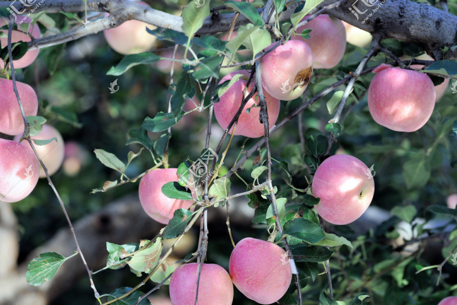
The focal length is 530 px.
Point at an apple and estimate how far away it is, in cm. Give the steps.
Pixel: (342, 188)
Opposite edges: (339, 224), (345, 154)
Size in the image = √((345 - 339)² + (224 - 154)²) = 70 px
True size ≈ 8.3 cm
Depth = focal length × true size / size in the image = 530 × 8.3 / 70 = 62.8 cm
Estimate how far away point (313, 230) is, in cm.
56.3
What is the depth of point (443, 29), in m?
0.665
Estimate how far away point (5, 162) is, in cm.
70.2
